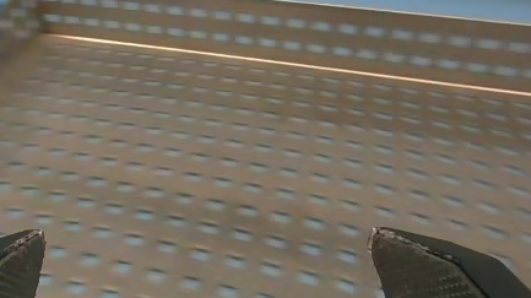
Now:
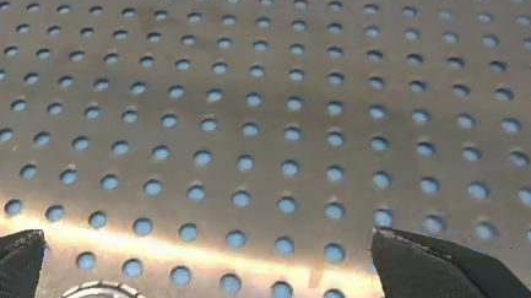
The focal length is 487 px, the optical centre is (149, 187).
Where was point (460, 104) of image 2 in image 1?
hidden
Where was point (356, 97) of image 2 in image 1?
hidden
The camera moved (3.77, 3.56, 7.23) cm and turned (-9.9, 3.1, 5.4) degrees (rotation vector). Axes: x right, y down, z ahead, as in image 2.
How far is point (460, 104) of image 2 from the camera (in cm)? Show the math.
Same point in image 1: hidden, so can't triangulate
Estimated depth ≈ 24.4 cm
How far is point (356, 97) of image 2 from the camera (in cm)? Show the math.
Same point in image 1: hidden, so can't triangulate
Estimated depth ≈ 25.0 cm
